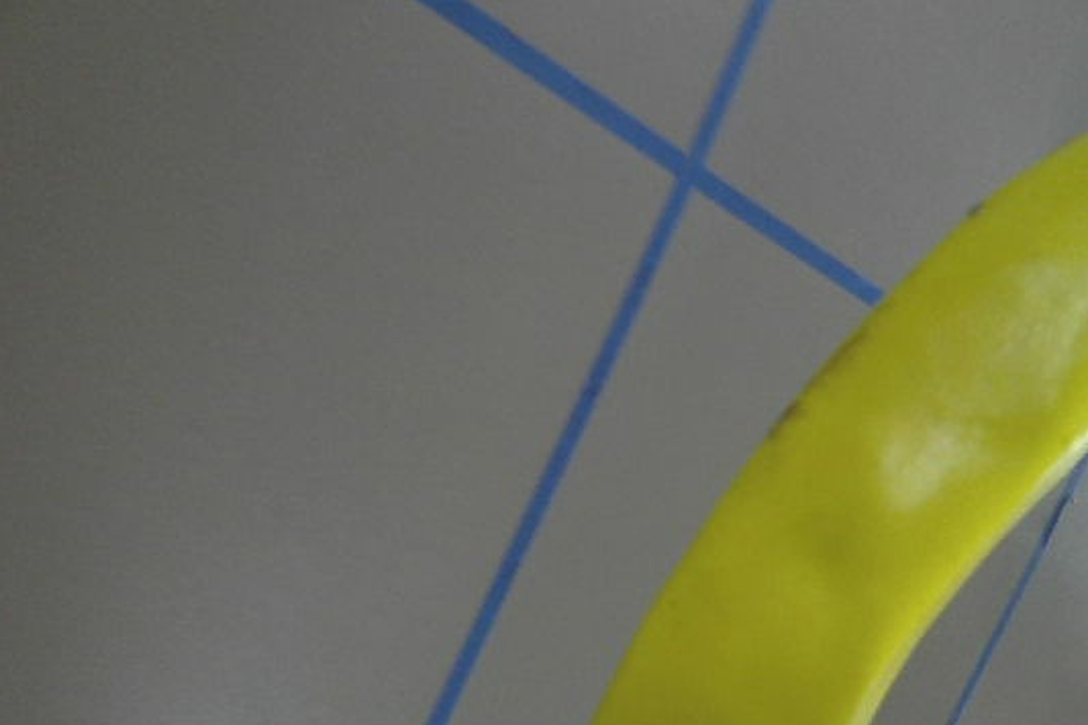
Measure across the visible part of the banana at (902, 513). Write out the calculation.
Real size ≈ 3.2 cm
Endpoints: (776, 426), (976, 564)
Apparent size = √((976 - 776)² + (564 - 426)²) = 243 px
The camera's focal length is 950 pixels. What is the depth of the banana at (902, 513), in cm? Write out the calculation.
Distance from the camera = focal length · real size / apparent size = 950 · 3.2 / 243 = 12.5 cm
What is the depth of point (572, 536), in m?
0.432
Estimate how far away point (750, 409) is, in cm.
46.7
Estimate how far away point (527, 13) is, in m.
0.348
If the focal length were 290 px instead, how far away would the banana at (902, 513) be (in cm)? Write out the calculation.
Distance from the camera = focal length · real size / apparent size = 290 · 3.2 / 243 = 3.8 cm
